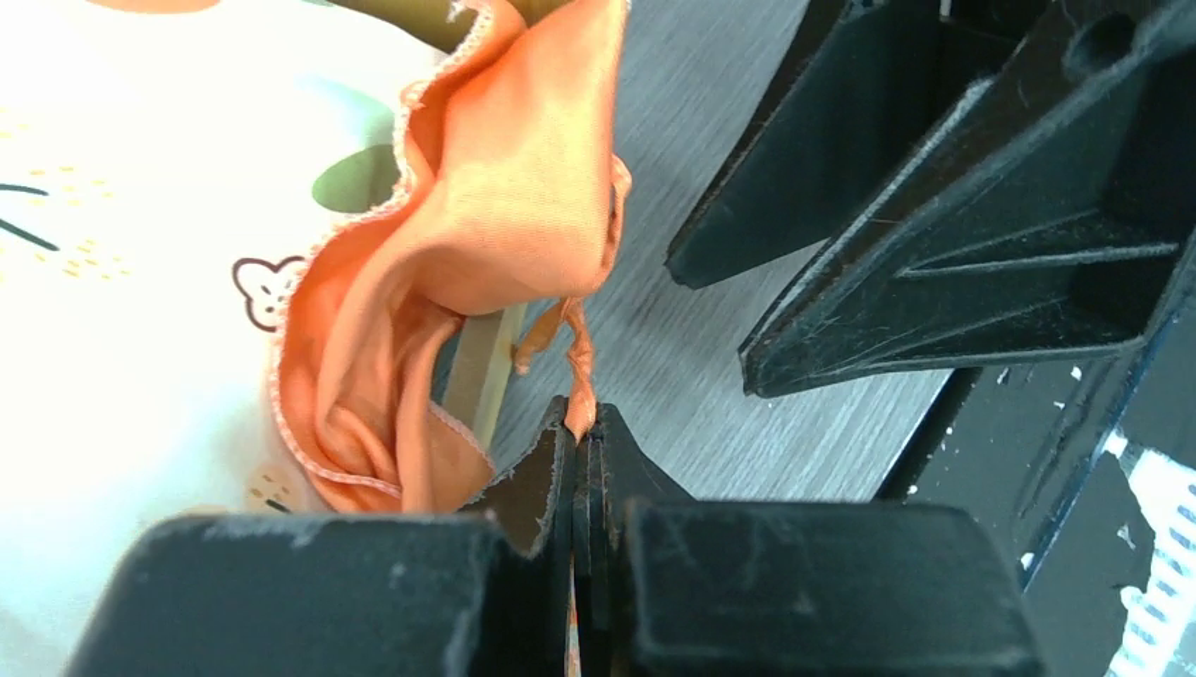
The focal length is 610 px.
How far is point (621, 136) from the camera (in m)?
0.274
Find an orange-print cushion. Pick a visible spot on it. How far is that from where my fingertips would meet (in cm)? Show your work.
Where the fingertips would meet: at (585, 415), depth ≈ 14.9 cm
Orange-print cushion: at (491, 236), depth ≈ 11.9 cm
Ahead = object depth − fingertip depth = 11.9 − 14.9 = -3.0 cm
Right of the fingertips ≈ -1.8 cm
Down from the fingertips ≈ -3.9 cm
Total distance = √(ahead² + right² + down²) = √((-3.0)² + (-1.8)² + (-3.9)²) = 5.2 cm
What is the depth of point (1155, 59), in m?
0.094
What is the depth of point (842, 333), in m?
0.122
